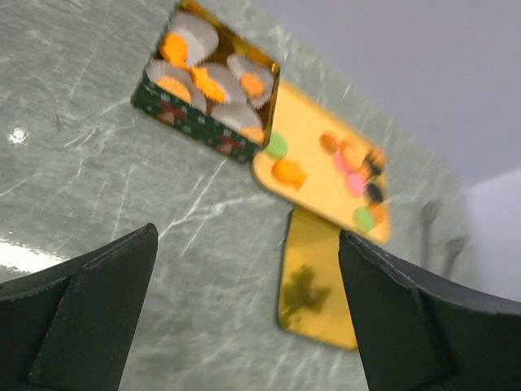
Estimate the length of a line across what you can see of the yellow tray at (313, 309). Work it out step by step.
Actual span ~ 18.4 cm
Opposite edges: (299, 206), (319, 339)
Apparent span = sqrt((319 - 299)**2 + (339 - 206)**2) = 134 px
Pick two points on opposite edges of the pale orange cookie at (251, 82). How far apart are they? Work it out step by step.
Actual span ~ 4.4 cm
Opposite edges: (245, 72), (260, 96)
Apparent span = sqrt((260 - 245)**2 + (96 - 72)**2) = 28 px
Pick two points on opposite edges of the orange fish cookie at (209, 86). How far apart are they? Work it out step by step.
Actual span ~ 6.0 cm
Opposite edges: (193, 66), (222, 103)
Apparent span = sqrt((222 - 193)**2 + (103 - 66)**2) = 47 px
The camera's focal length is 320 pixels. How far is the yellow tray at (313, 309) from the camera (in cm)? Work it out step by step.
Distance = focal length * actual span / apparent span = 320 * 18.4 / 134 = 43.9 cm
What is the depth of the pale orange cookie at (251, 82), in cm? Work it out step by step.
Distance = focal length * actual span / apparent span = 320 * 4.4 / 28 = 50.3 cm
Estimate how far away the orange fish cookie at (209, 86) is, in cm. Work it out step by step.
Distance = focal length * actual span / apparent span = 320 * 6.0 / 47 = 40.9 cm
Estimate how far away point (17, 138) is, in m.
0.293
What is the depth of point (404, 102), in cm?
75.2
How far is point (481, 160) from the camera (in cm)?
86.8
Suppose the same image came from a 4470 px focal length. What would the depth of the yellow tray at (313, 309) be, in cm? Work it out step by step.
Distance = focal length * actual span / apparent span = 4470 * 18.4 / 134 = 613.8 cm
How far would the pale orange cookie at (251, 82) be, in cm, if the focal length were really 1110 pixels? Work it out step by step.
Distance = focal length * actual span / apparent span = 1110 * 4.4 / 28 = 174.4 cm
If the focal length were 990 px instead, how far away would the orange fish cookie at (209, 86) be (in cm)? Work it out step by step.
Distance = focal length * actual span / apparent span = 990 * 6.0 / 47 = 126.4 cm
